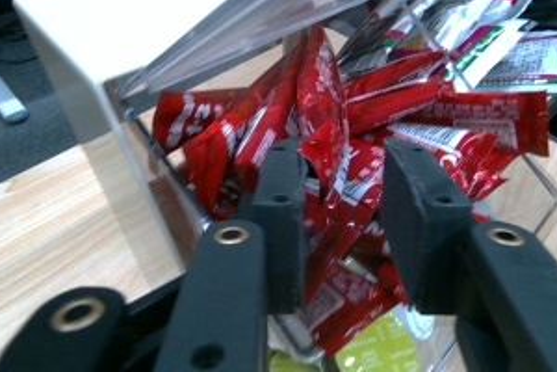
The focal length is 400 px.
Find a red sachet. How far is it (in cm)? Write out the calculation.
Pixel: (505, 114)
Edges: (431, 123), (546, 123)
Size in pixels = 546 - 431 = 115 px
Actual size ≈ 4.4 cm
Distance = focal length · actual size / size in pixels = 400 · 4.4 / 115 = 15.3 cm
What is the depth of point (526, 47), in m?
0.229
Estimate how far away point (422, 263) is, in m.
0.075
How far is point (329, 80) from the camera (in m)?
0.139
